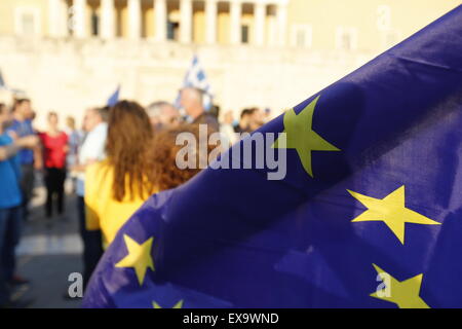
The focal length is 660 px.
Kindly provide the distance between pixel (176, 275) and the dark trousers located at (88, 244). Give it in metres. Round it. about 2.03 metres
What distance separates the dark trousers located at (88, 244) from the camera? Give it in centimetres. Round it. about 493 centimetres
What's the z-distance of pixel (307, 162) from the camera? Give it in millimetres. about 2860 millimetres
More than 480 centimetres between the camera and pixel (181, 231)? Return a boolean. false
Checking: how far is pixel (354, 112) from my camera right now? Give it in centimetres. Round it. about 280 centimetres
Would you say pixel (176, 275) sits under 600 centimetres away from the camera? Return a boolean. true
